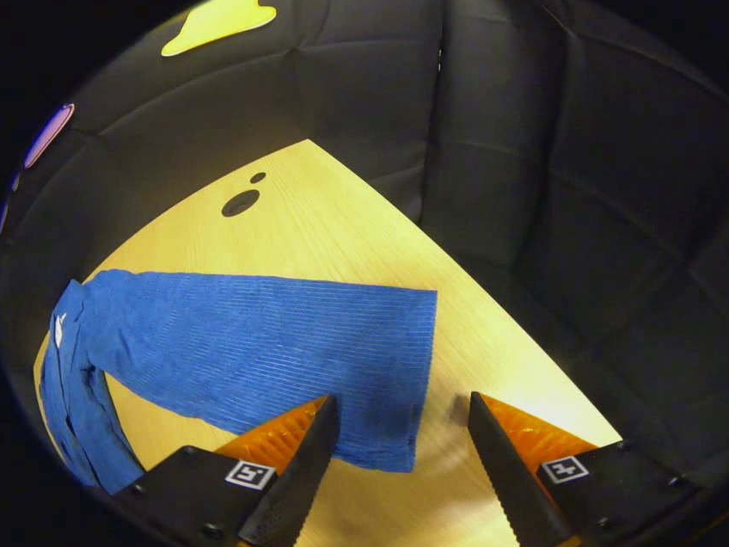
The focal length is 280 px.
[request] please estimate depth for pixel 179,177
(in cm)
[reply] 34.6
[request] Tell me whether pixel 568,278 is closer to the camera than pixel 295,99.
[reply] no
[request] From the viewpoint of this shot, is pixel 187,205 under 80 centimetres away?
[reply] yes
